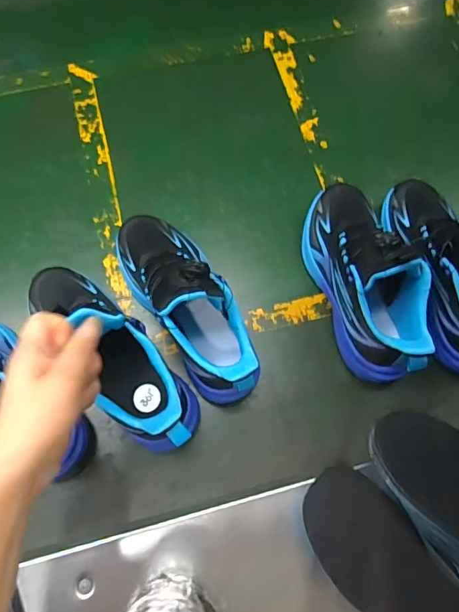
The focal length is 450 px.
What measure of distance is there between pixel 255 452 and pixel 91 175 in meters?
0.40

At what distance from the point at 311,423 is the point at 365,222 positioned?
0.23 meters

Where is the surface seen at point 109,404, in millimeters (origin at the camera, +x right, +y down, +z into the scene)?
(-108, 89, 408)

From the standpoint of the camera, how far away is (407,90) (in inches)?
26.49

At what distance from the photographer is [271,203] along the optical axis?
1.920 ft

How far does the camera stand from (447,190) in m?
0.59

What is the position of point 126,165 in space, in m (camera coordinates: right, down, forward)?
(-0.139, -0.190, 0.594)

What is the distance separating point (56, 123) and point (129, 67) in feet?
0.47

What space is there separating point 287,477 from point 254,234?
28.3 centimetres

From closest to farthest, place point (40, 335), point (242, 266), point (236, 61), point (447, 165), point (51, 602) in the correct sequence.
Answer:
point (40, 335) < point (51, 602) < point (242, 266) < point (447, 165) < point (236, 61)

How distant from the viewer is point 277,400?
506mm

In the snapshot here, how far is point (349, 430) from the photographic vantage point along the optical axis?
502 millimetres

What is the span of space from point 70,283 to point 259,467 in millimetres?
283

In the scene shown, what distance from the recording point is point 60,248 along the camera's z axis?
1.811 ft

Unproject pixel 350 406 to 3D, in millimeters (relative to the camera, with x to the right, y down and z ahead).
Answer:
(134, 111, 510)

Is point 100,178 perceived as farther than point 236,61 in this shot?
No

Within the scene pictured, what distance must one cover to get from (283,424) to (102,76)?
547mm

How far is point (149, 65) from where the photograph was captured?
65.6 centimetres

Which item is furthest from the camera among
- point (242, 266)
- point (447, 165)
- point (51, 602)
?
point (447, 165)

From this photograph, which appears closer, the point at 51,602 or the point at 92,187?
the point at 51,602

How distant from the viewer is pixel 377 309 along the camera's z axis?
53.0 centimetres

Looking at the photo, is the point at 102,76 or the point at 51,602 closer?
the point at 51,602

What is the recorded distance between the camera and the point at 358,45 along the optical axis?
2.266 ft
